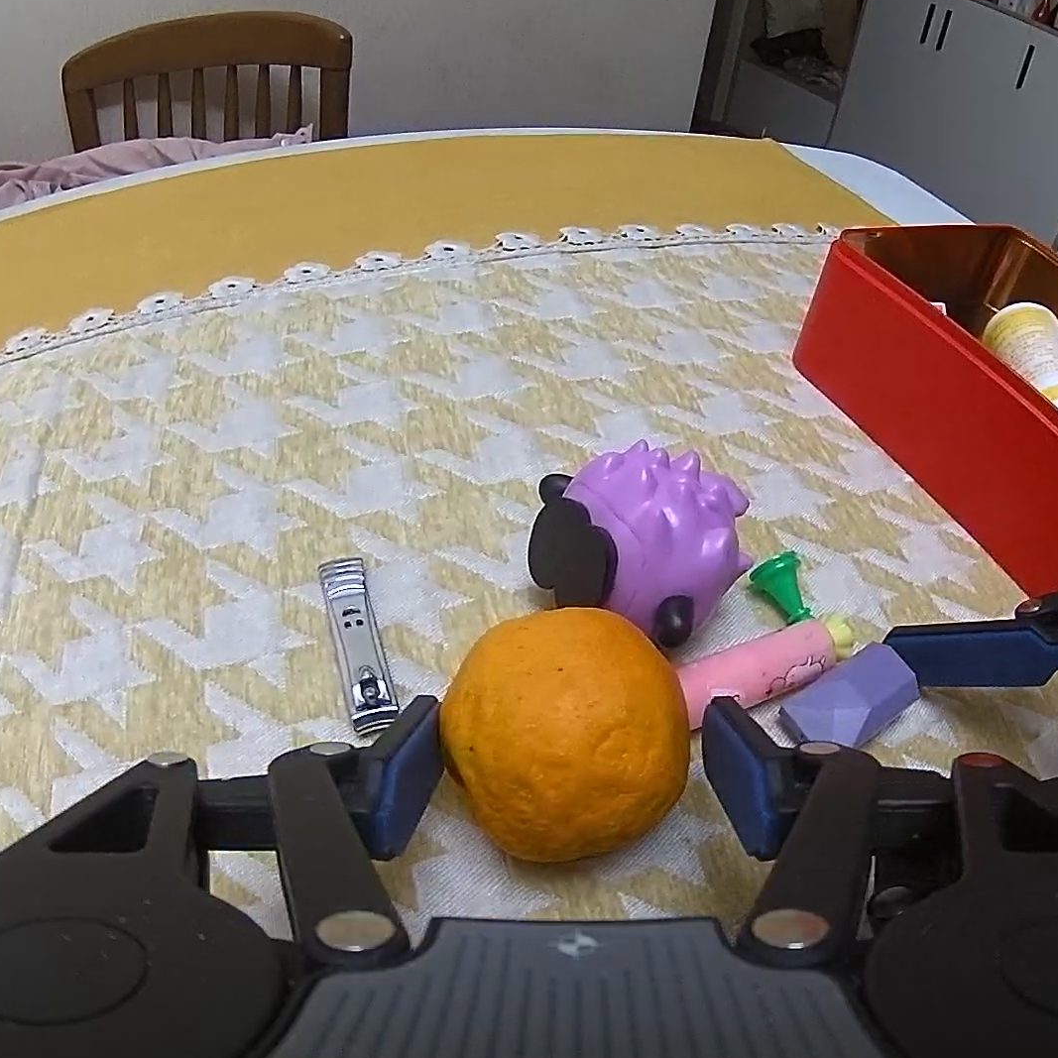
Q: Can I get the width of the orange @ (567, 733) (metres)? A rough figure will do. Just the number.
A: 0.05
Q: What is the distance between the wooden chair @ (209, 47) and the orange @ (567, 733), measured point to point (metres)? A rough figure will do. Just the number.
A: 1.05
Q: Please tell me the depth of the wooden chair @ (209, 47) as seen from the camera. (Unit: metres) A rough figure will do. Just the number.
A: 0.75
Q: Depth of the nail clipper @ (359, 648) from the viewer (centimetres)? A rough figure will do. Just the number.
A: 19
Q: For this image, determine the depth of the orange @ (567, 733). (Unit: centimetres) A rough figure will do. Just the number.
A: 13
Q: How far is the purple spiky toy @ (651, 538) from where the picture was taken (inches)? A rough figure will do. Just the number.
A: 7
